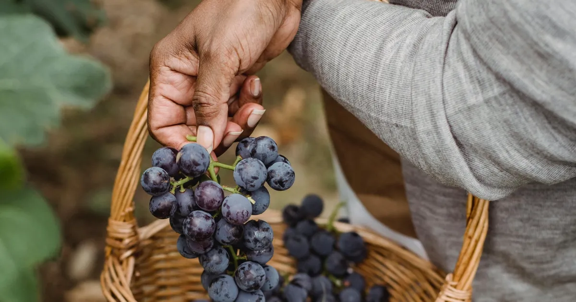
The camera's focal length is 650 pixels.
Can you measure the basket handle near (128, 184) to the dark purple grape near (193, 160), in mm? Tell me briefly. Roughly 86 mm.
How far back from the lens is the dark purple grape near (193, 160), in mm? Tell me briefly. The camera is 334 mm from the dark purple grape near (193, 160).
Quick one: depth of the basket handle near (128, 184), in mm? Tell me briefly. The basket handle near (128, 184) sits about 402 mm away.
Compute the depth of pixel (497, 253) in camera coordinates. (Unit: mm) Tell me briefly. Roughly 440 mm.
Is distance camera to pixel (417, 193) smaller than 800 mm? True or false? True
depth of pixel (27, 231)
(Unit: mm) Tell me briefly. Roughly 456 mm.
